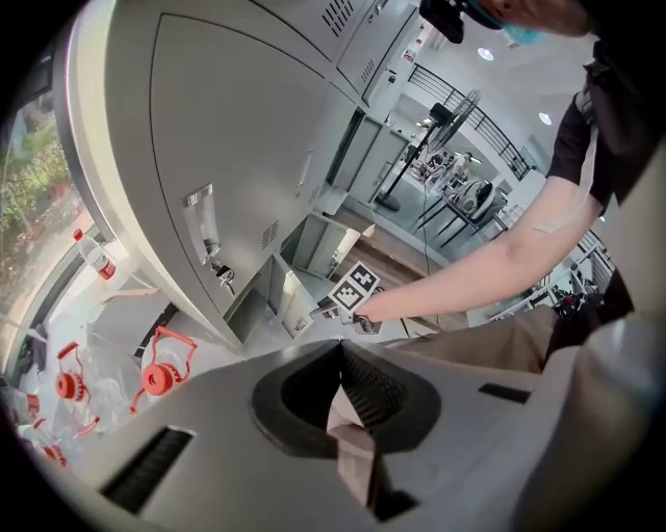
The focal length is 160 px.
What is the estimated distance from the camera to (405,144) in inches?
24.53

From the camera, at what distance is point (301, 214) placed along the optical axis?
1.834ft

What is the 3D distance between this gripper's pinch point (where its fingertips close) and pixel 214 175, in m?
0.206

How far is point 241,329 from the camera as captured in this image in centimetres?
66.2

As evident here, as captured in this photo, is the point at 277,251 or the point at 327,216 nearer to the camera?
the point at 277,251

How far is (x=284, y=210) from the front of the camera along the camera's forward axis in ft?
1.275

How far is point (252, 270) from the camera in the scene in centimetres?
37.9

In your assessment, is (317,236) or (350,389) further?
(317,236)

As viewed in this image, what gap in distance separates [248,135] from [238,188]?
71 millimetres

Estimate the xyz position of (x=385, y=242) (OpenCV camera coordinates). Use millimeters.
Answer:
(428, -194, 1328)

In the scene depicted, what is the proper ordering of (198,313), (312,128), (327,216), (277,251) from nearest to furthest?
(198,313)
(312,128)
(277,251)
(327,216)

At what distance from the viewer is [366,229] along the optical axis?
4.336ft

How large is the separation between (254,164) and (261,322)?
2.577ft

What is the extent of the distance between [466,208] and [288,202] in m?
1.702

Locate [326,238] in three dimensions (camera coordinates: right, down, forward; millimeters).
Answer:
(-51, -134, 789)

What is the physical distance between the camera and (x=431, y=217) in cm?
149.1

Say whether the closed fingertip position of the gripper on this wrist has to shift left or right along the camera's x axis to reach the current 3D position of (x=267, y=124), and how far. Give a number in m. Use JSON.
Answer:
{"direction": "left", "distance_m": 0.096}

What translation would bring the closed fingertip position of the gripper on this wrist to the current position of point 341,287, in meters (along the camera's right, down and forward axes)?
(0.003, -0.007, 0.209)

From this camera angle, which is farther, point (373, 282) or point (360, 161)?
point (360, 161)

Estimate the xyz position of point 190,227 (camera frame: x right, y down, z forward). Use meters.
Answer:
(-0.160, -0.042, 0.135)

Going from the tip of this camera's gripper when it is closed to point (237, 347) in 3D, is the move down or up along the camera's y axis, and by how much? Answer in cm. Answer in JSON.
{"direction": "down", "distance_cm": 29.1}

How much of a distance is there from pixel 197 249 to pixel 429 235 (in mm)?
1962

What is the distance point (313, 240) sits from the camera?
81.5 cm

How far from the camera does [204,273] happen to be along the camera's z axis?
19.4 cm

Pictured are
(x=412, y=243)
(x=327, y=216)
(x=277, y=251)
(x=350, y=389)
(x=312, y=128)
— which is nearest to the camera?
(x=350, y=389)

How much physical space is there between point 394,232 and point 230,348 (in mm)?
1526

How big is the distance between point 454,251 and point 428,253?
0.597 m
